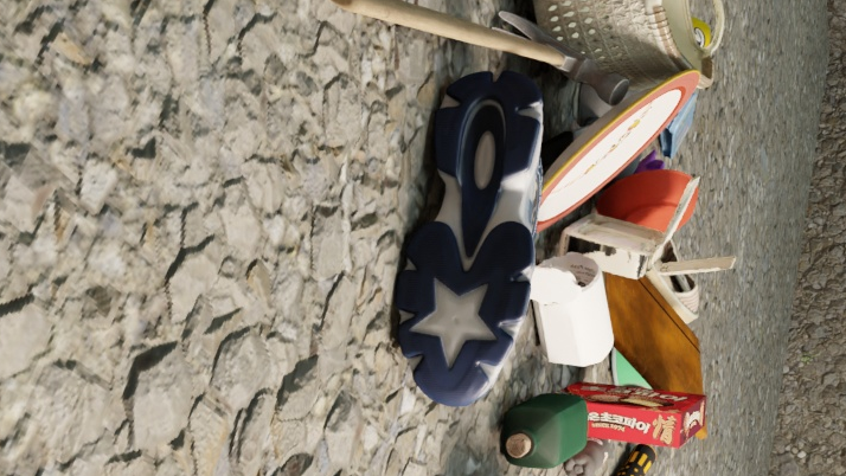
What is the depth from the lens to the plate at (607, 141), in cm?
103.1
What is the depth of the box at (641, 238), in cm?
116.7
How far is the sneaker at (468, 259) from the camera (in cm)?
87.8
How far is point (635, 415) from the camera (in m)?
1.177
